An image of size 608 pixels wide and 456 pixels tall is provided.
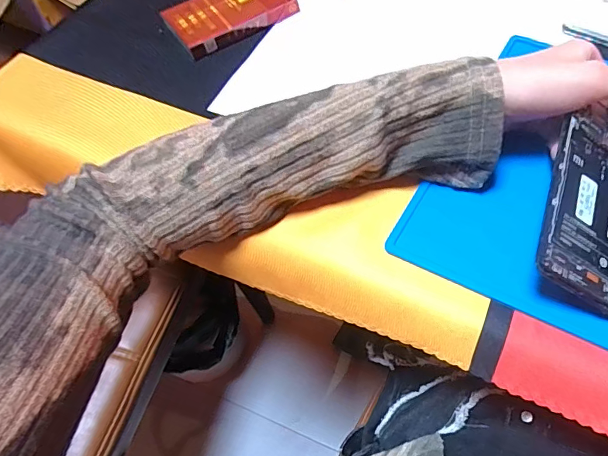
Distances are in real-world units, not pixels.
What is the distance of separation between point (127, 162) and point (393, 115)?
154mm

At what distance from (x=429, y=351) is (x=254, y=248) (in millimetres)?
130

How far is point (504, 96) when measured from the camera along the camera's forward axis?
0.256 meters

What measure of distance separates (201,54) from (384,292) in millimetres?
263

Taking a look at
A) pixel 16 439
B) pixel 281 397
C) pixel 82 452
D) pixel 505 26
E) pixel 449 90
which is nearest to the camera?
pixel 16 439

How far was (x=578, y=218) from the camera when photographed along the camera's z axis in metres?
0.235

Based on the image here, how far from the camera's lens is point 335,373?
1.004 m

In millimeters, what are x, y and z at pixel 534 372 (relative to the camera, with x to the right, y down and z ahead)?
(130, 81, 231)

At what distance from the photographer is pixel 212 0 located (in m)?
0.428

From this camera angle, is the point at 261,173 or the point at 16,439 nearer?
the point at 16,439

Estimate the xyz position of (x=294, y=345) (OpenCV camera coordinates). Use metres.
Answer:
(-0.018, 0.280, 1.068)

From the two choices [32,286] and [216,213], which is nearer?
[32,286]

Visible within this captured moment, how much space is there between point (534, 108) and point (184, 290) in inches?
21.49

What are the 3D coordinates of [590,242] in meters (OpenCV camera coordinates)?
(0.159, 0.008, 0.231)

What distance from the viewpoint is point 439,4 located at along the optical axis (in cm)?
41.6

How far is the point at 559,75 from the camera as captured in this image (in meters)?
0.251

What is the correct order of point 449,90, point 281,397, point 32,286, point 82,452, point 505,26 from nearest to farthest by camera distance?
point 32,286
point 449,90
point 505,26
point 82,452
point 281,397

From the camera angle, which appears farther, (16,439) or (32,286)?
(32,286)

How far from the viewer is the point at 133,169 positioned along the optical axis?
0.280 m

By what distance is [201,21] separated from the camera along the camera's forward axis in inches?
16.32

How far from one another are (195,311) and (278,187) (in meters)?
0.596

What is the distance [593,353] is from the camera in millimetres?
219

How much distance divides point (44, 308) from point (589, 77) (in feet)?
1.001
